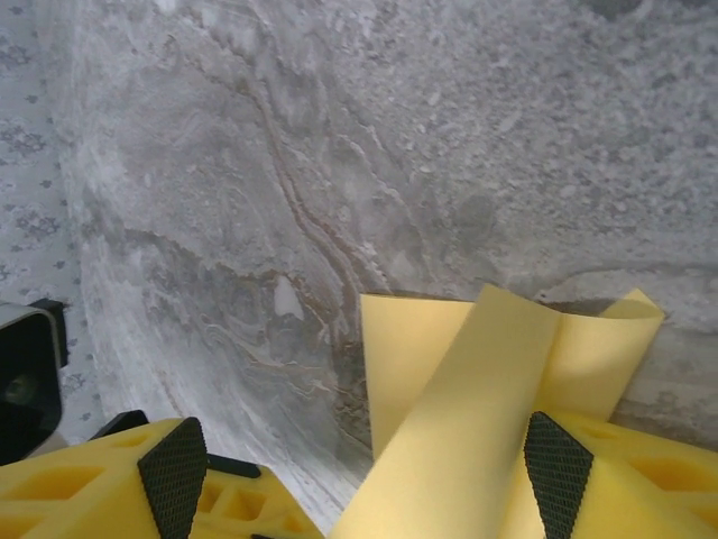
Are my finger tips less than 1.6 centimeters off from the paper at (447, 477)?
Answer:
no
